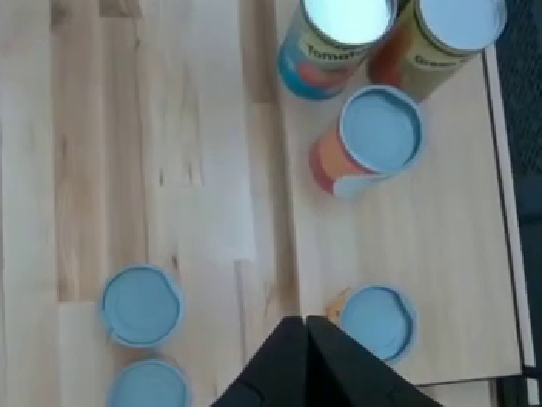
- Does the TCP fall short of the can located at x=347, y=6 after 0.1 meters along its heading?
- yes
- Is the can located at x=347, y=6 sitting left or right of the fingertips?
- right
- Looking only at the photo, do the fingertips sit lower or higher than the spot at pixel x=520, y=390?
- higher
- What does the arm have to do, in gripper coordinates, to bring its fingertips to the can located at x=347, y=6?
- right 0.053 meters, up 0.096 meters and forward 0.291 meters
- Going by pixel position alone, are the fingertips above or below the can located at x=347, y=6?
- below
